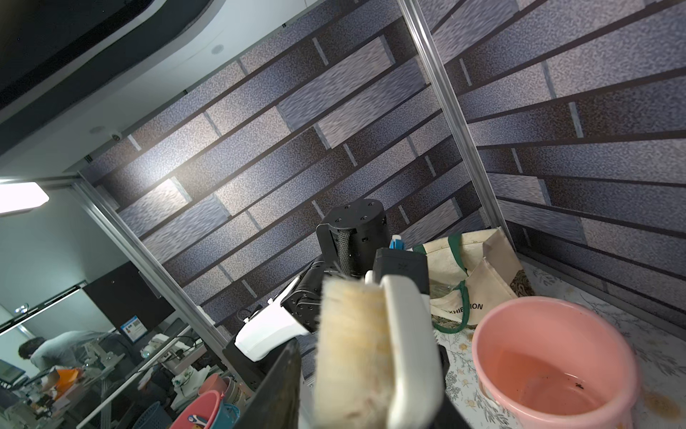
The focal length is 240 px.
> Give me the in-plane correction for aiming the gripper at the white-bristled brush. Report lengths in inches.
0.5 in right, 1.0 in up
